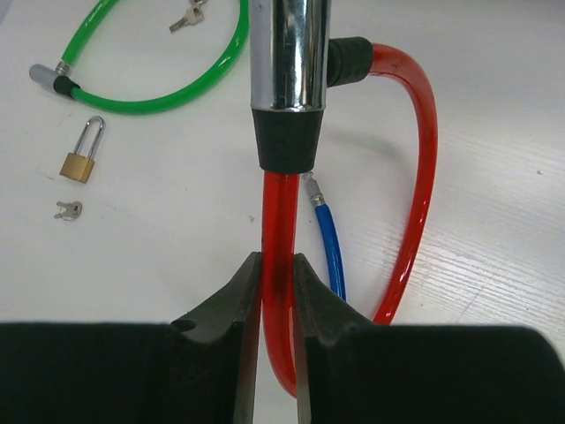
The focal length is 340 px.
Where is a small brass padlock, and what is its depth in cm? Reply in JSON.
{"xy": [77, 167], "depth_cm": 35.4}
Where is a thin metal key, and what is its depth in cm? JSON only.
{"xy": [192, 17], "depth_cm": 35.9}
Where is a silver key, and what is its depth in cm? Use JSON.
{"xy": [73, 209], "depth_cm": 35.5}
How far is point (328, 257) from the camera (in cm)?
27.5
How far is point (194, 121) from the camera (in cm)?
34.0
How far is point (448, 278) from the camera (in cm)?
25.9
